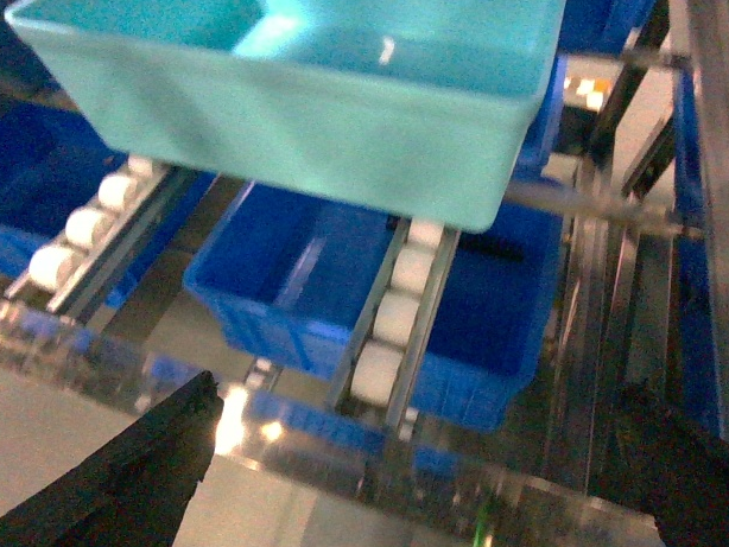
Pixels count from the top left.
Q: Depth to the bin located at [305, 94], please. In cm, please.
A: 26.0 centimeters
Q: Camera-to-spot at pixel [432, 158] range? In cm, please.
A: 27.2 centimeters
Q: From the camera, how far is the spot at pixel [236, 147]? In cm, please.
A: 32.1 centimeters
Q: Can you tell if the spot at pixel [238, 38] is closer to the camera than the spot at pixel [83, 89]?
A: No
Q: Depth estimate for the spot at pixel [382, 38], please. In cm, please.
A: 46.6 centimeters
Q: I'm checking: the spot at pixel [316, 253] further than 200 centimeters from the camera?
A: No
Q: Does the spot at pixel [410, 261] lie beyond 10 centimeters of the camera?
A: Yes
Q: Taking depth into account, what's the distance between the bin located at [305, 94] and the spot at pixel [83, 89]? In cm, please.
A: 16.4 centimeters
